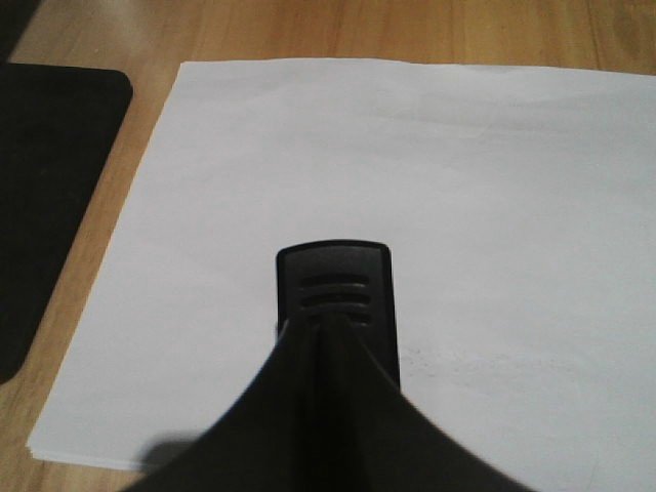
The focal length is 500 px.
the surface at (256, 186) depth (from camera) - 258 mm
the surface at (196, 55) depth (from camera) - 309 mm
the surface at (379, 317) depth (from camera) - 155 mm
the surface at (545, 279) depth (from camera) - 219 mm
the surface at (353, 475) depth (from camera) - 60 mm
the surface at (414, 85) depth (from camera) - 276 mm
